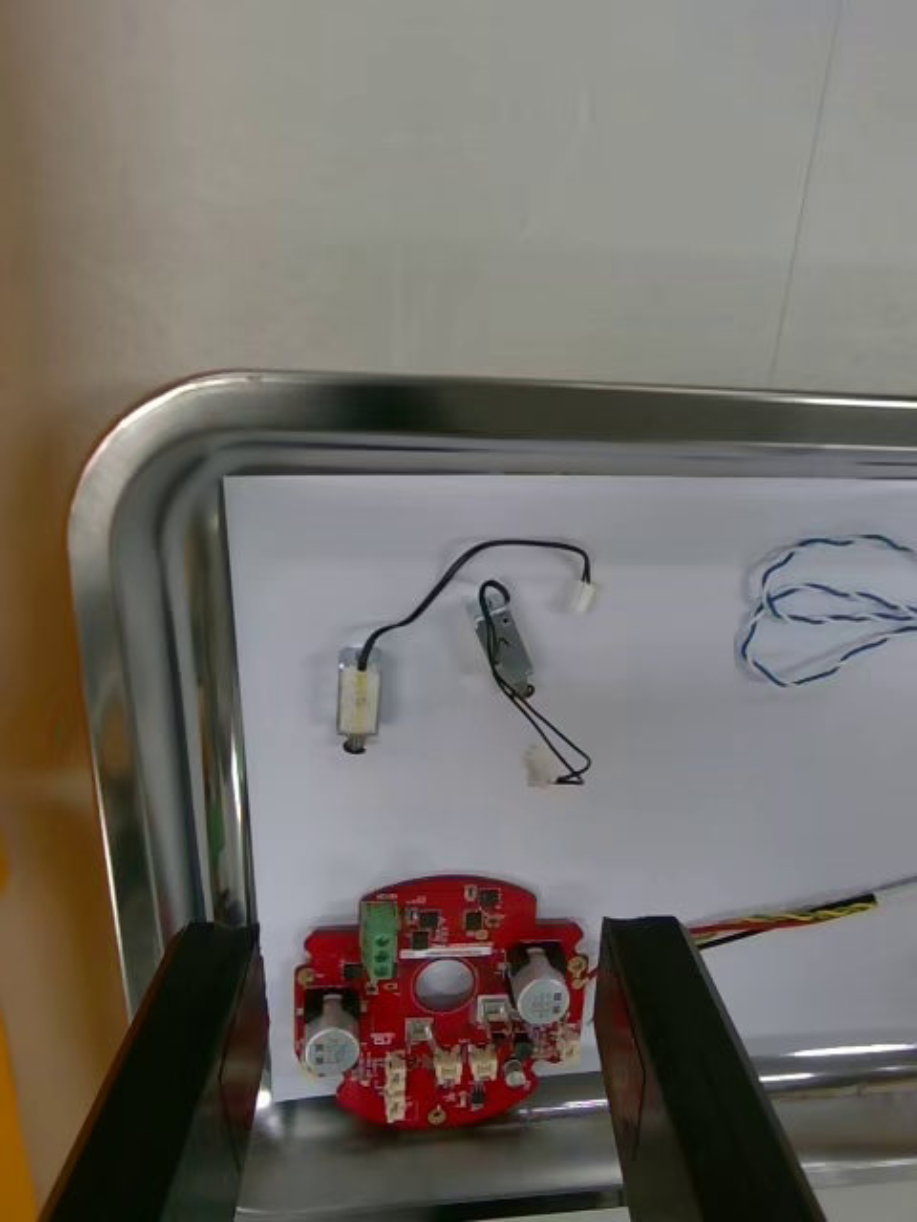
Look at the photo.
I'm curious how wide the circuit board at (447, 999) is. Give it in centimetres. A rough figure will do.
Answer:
9 cm
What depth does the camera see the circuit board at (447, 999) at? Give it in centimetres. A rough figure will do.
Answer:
23 cm
